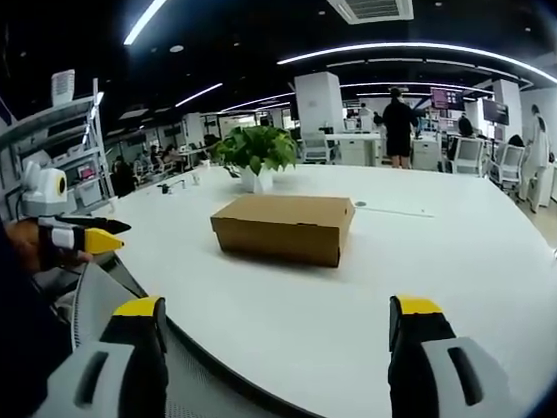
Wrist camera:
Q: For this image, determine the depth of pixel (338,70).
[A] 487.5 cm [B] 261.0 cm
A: A
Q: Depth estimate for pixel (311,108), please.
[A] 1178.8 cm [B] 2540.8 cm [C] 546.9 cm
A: C
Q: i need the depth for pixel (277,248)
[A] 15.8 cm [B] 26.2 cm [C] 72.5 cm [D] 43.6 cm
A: D
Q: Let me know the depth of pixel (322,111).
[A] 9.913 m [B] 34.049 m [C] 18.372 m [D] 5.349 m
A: D
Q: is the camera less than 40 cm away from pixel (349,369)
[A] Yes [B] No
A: A
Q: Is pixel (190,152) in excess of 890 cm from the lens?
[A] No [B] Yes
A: A
